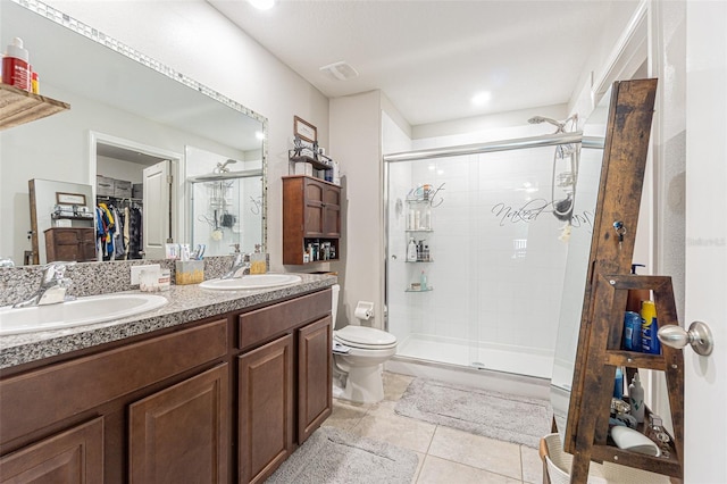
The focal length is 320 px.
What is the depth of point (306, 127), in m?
2.621
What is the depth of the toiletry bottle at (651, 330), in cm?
90.8
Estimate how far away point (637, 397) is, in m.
1.015
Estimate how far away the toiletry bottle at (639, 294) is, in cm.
100.5
